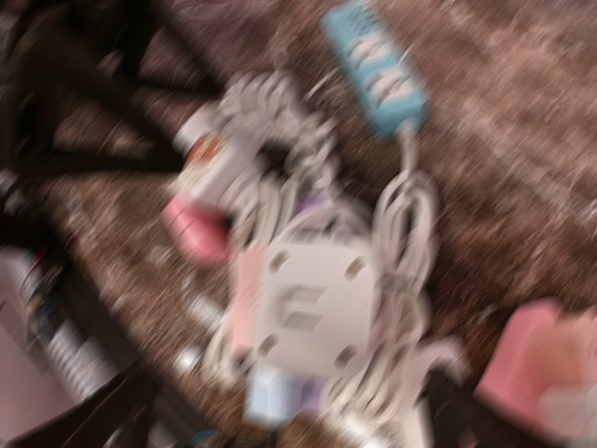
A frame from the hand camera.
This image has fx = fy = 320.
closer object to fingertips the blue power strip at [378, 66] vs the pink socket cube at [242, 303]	the pink socket cube
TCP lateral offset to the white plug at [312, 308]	right: 0.9 cm
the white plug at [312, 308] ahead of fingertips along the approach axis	4.7 cm
